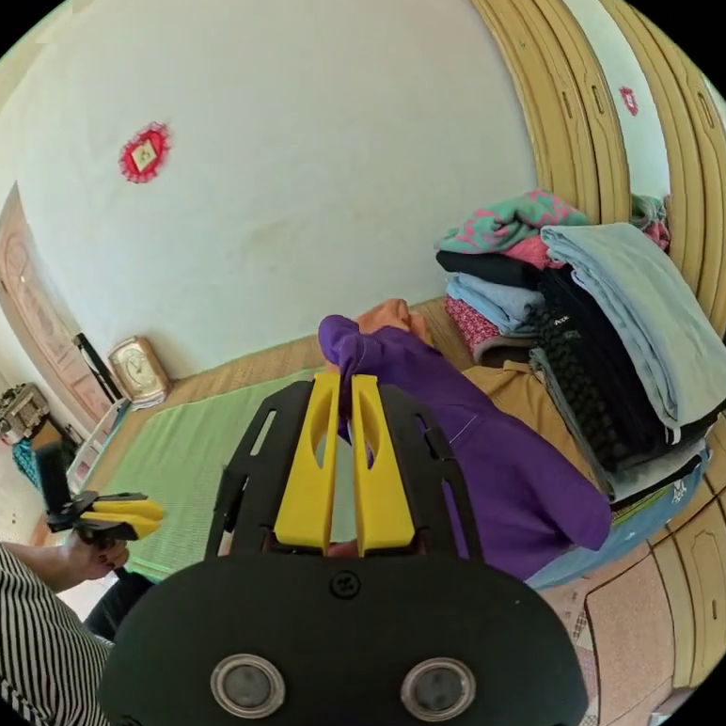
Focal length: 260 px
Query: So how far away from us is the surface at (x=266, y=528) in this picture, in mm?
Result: 56
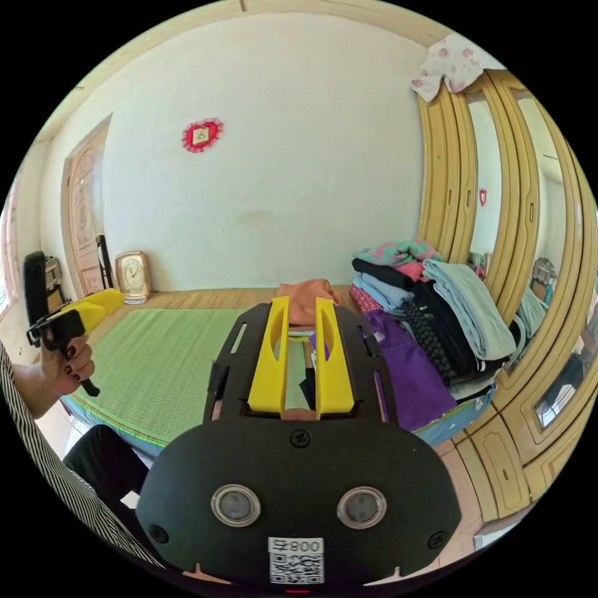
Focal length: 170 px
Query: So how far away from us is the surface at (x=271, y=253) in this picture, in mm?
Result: 1150
